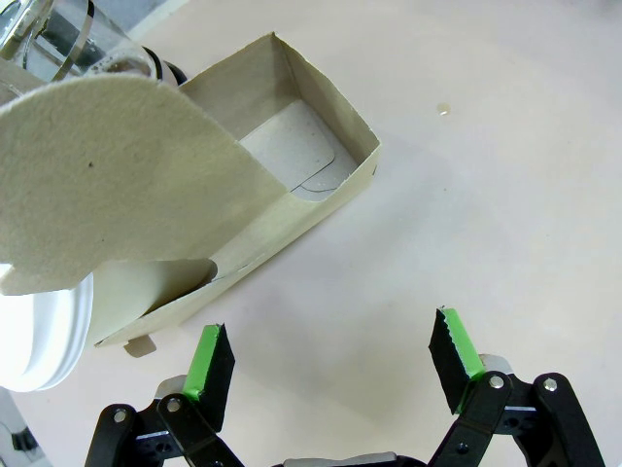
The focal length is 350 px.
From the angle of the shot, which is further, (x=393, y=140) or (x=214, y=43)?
(x=214, y=43)

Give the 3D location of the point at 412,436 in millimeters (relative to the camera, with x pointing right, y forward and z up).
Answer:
(75, 225, -146)

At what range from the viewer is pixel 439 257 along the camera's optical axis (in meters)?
0.230

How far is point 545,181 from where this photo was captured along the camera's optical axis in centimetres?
22.1

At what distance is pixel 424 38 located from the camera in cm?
23.9

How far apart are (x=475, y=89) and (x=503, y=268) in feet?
0.440

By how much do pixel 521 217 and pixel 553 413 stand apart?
0.617ft

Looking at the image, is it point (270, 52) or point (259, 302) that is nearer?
point (270, 52)

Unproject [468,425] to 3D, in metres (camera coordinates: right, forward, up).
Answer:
(0.038, 0.071, -0.045)

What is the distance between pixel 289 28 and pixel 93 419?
1.300ft

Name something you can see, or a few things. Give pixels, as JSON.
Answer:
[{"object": "metal band", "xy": [72, 59]}, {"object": "brown cardboard carrier", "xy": [293, 219]}]

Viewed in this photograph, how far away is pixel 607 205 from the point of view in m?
0.211

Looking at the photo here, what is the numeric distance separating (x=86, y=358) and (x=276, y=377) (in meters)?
0.182

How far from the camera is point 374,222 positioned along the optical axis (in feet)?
0.780

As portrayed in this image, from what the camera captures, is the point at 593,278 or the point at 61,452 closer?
the point at 593,278

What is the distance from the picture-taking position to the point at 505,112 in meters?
0.227

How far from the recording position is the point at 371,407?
0.757 feet

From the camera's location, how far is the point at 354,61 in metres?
0.246
